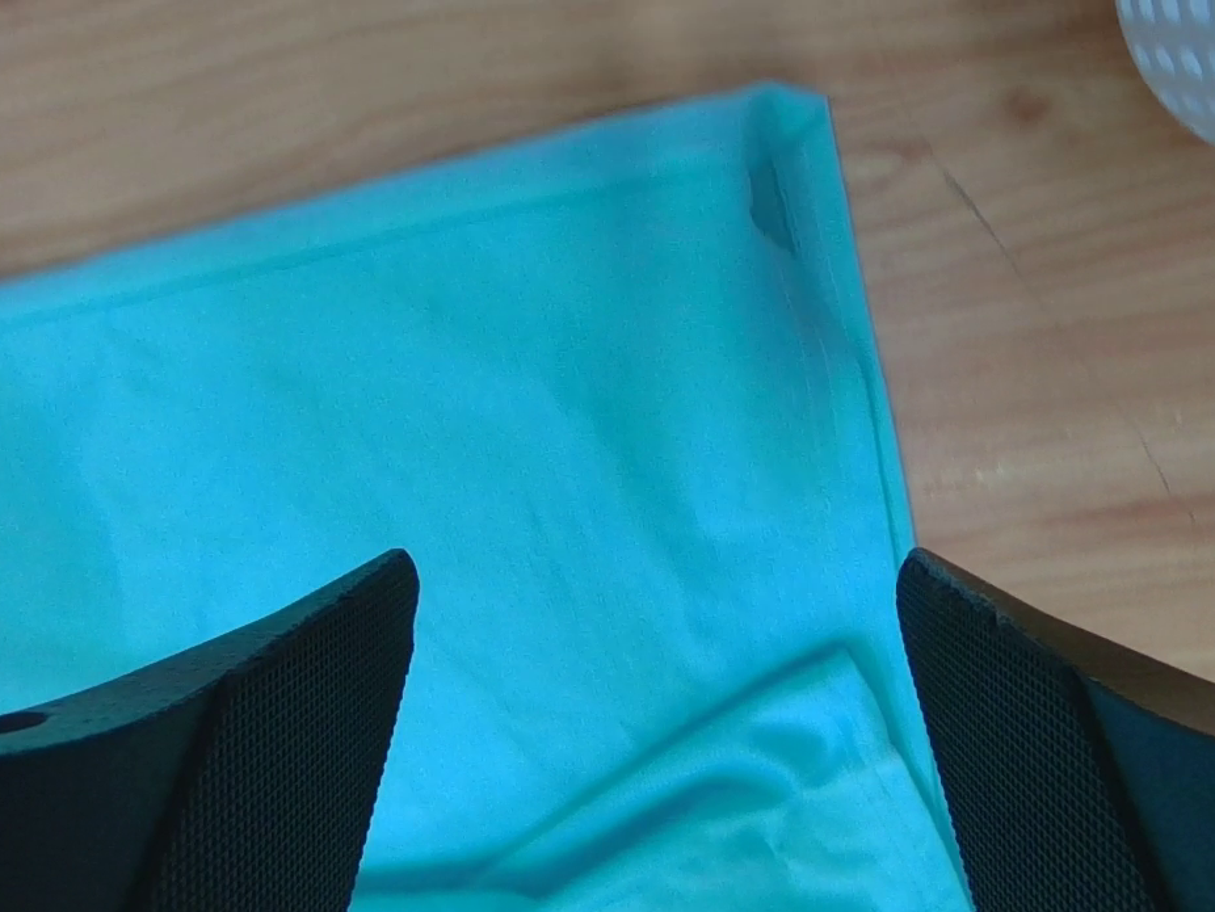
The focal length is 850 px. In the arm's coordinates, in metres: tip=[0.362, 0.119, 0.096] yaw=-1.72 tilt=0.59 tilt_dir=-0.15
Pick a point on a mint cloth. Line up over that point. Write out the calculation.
Mint cloth: at (509, 362)
Spot straight below the gripper: (666, 443)
Gap right in the picture ≈ -0.041 m
Gap up in the picture ≈ 0.023 m
Picture right, in the arm's axes = (cos(yaw), sin(yaw)) = (cos(-1.72), sin(-1.72)) = (-0.149, -0.989)
Picture up, in the arm's axes = (-sin(yaw), cos(yaw)) = (0.989, -0.149)
Move = gap right · picture right + gap up · picture up = -0.041 · (-0.149, -0.989) + 0.023 · (0.989, -0.149) = (0.029, 0.037) m
New position = tip + move = (0.362, 0.119) + (0.029, 0.037) = (0.391, 0.156) m
Distance to move = √(0.029² + 0.037²) = 0.047 m
Lined up already (within 0.02 m)? 0.047 ≥ 0.02, so no
